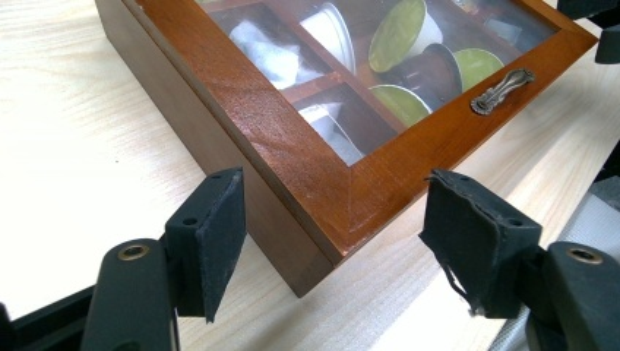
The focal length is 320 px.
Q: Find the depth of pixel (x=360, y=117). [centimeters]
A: Around 13.9 centimeters.
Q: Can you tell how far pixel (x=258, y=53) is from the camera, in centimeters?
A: Maybe 14.3 centimeters.
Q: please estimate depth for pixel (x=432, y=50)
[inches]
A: Roughly 7.3 inches from the viewpoint.
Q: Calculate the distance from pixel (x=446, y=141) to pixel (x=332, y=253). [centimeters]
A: I get 6.9 centimeters.
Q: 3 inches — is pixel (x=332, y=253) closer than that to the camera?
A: no
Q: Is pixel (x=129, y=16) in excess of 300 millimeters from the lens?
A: no
